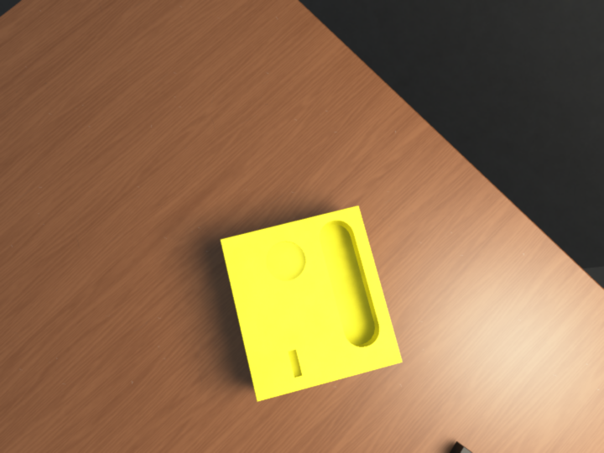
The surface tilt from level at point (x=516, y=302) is 0°.
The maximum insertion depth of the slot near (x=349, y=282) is 1 in.
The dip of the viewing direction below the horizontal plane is 80°.
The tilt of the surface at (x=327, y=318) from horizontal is 0°.
